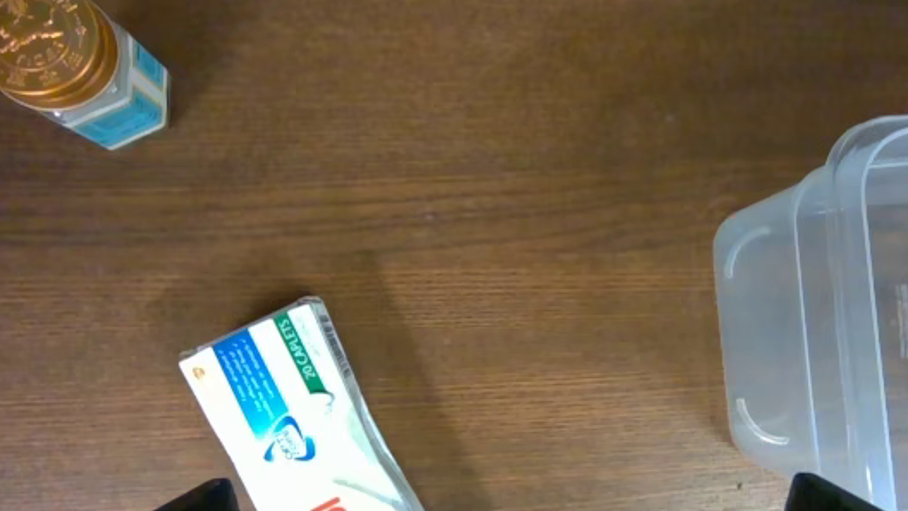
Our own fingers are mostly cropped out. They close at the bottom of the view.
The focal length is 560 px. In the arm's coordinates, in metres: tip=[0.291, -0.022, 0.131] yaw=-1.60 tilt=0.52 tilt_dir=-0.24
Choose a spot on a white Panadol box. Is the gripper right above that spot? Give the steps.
White Panadol box: pixel (269, 375)
Where the gripper would land: (474, 407)
Gap right in the picture ≈ -0.072 m
Gap up in the picture ≈ 0.015 m
Picture right, in the arm's axes = (cos(yaw), sin(yaw)) = (cos(-1.60), sin(-1.60)) = (-0.029, -1.000)
Picture up, in the arm's axes = (-sin(yaw), cos(yaw)) = (1.000, -0.029)
Move = gap right × picture right + gap up × picture up = -0.072 × (-0.029, -1.000) + 0.015 × (1.000, -0.029) = (0.017, 0.072) m
Target = tip + move = (0.291, -0.022) + (0.017, 0.072) = (0.308, 0.050) m
Length of the move = √(0.017² + 0.072²) = 0.074 m
Lined up (within 0.02 m)? 0.074 ≥ 0.02, so no
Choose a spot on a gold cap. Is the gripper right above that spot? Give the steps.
Gold cap: pixel (43, 47)
Where the gripper would land: (474, 407)
Gap right in the picture ≈ -0.137 m
Gap up in the picture ≈ 0.117 m
Picture right, in the arm's axes = (cos(yaw), sin(yaw)) = (cos(-1.60), sin(-1.60)) = (-0.029, -1.000)
Picture up, in the arm's axes = (-sin(yaw), cos(yaw)) = (1.000, -0.029)
Move = gap right × picture right + gap up × picture up = -0.137 × (-0.029, -1.000) + 0.117 × (1.000, -0.029) = (0.121, 0.134) m
Target = tip + move = (0.291, -0.022) + (0.121, 0.134) = (0.412, 0.112) m
Length of the move = √(0.121² + 0.134²) = 0.181 m
Lined up (within 0.02 m)? 0.181 ≥ 0.02, so no
